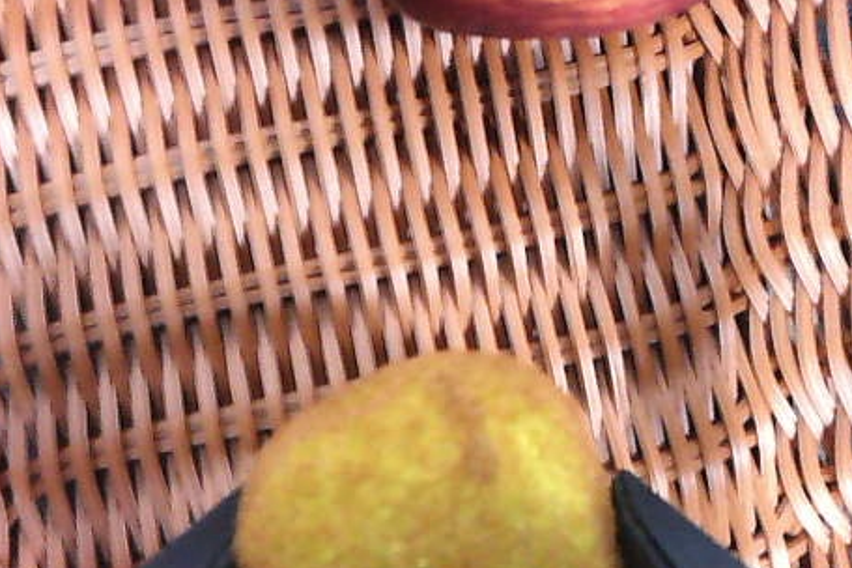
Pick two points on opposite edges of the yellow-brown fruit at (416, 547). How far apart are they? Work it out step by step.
Real size ~ 4.5 cm
Edge pixels: (234, 547), (617, 547)
Size in pixels = 617 - 234 = 383 px
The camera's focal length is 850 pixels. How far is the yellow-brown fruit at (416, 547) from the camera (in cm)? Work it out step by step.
Distance from the camera = focal length * real size / size in pixels = 850 * 4.5 / 383 = 10.0 cm
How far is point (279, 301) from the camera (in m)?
0.14
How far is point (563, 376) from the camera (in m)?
0.15
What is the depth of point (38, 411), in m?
0.14
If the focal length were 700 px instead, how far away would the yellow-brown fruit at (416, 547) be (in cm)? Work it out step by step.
Distance from the camera = focal length * real size / size in pixels = 700 * 4.5 / 383 = 8.2 cm
